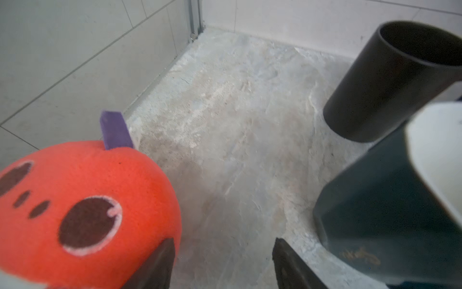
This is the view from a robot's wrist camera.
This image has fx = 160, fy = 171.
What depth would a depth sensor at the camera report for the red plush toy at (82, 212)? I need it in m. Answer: 0.077 metres
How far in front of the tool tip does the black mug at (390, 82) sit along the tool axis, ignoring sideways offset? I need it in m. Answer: 0.102 metres
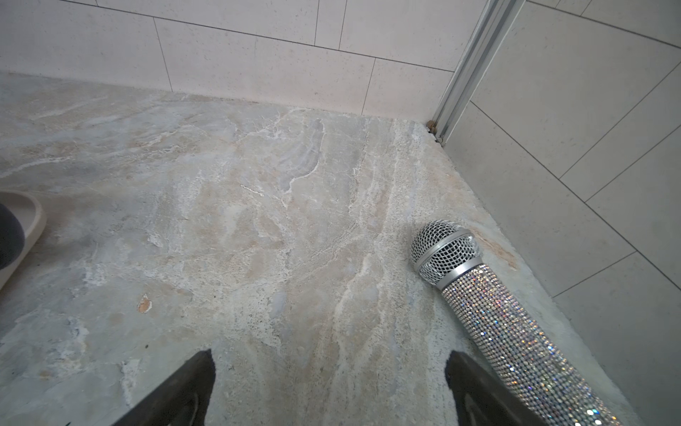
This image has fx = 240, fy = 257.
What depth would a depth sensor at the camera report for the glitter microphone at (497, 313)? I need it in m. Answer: 0.161 metres
